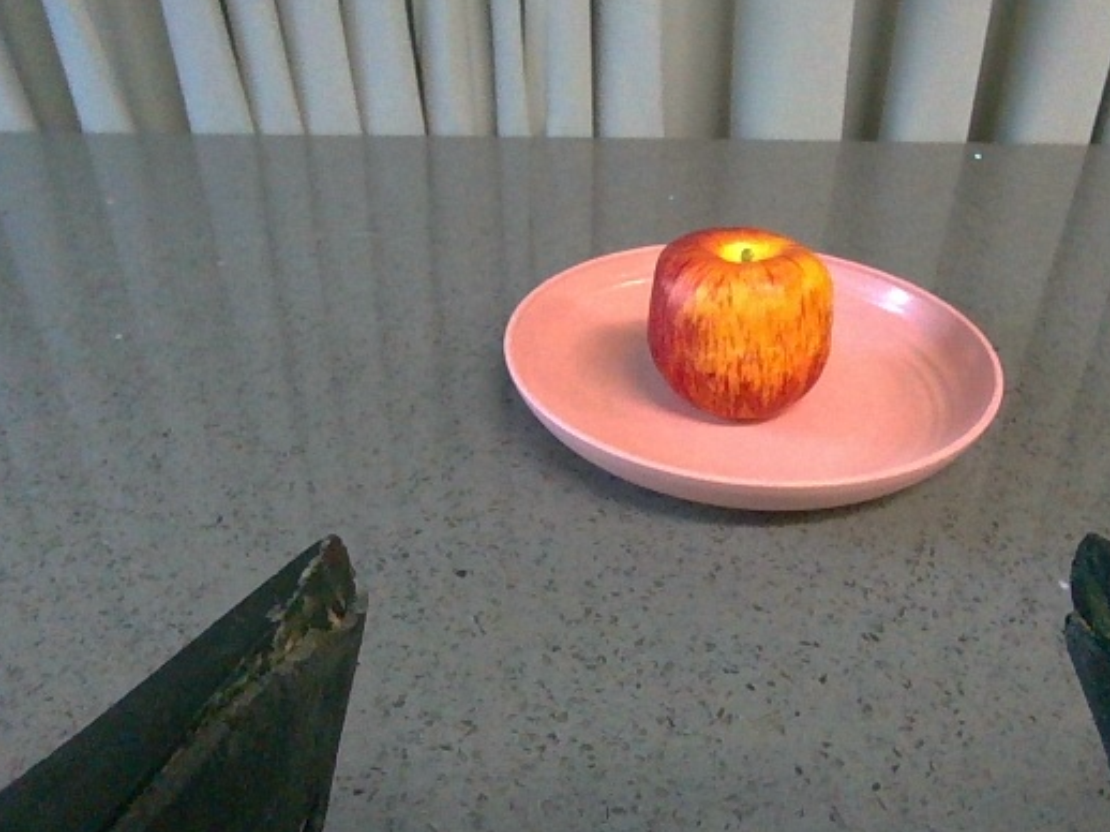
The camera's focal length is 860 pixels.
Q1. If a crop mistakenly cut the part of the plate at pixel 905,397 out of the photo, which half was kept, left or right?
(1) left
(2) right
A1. 1

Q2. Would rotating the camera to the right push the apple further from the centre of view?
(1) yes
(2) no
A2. 2

